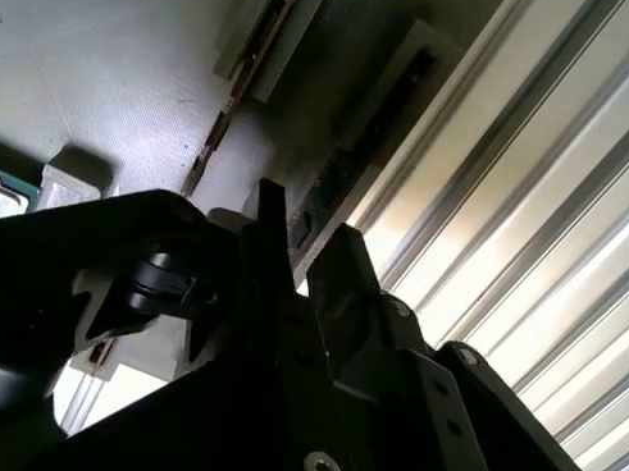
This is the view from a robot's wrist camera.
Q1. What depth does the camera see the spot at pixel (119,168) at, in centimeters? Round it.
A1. roughly 15 centimeters

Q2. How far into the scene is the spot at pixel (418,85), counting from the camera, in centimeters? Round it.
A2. roughly 13 centimeters

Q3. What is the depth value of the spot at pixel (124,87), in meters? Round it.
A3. roughly 0.14 meters

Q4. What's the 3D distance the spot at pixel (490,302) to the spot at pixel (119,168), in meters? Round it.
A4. roughly 0.14 meters

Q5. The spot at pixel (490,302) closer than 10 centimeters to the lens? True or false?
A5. false

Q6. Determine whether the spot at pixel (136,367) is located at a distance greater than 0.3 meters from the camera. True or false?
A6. false

